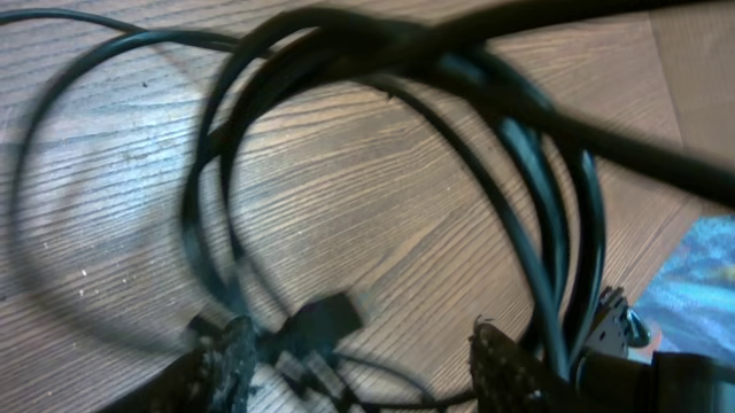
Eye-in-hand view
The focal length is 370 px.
<question>I'd like to know which is nearer the camera: the point at [656, 56] or the point at [48, 254].
[A] the point at [656, 56]
[B] the point at [48, 254]</question>
<answer>[B] the point at [48, 254]</answer>
<question>I'd like to know which is nearer the camera: the point at [511, 189] or the point at [227, 203].
[A] the point at [511, 189]
[B] the point at [227, 203]</question>
<answer>[B] the point at [227, 203]</answer>
<question>I'd like to know which is nearer the camera: the point at [640, 266] or the point at [87, 158].
[A] the point at [87, 158]
[B] the point at [640, 266]</question>
<answer>[A] the point at [87, 158]</answer>
<question>Camera-to-point at [598, 78] range?
[A] 29 centimeters
[B] 16 centimeters
[C] 55 centimeters
[D] 103 centimeters</question>
<answer>[C] 55 centimeters</answer>
<question>How far is the point at [227, 203] away from the point at [656, 56]?
[A] 51 centimeters
[B] 81 centimeters</question>
<answer>[B] 81 centimeters</answer>
<question>Using depth, how far is the point at [48, 254] from the point at [640, 266]?
[A] 16 centimeters
[B] 69 centimeters
[C] 144 centimeters
[D] 33 centimeters</question>
<answer>[B] 69 centimeters</answer>
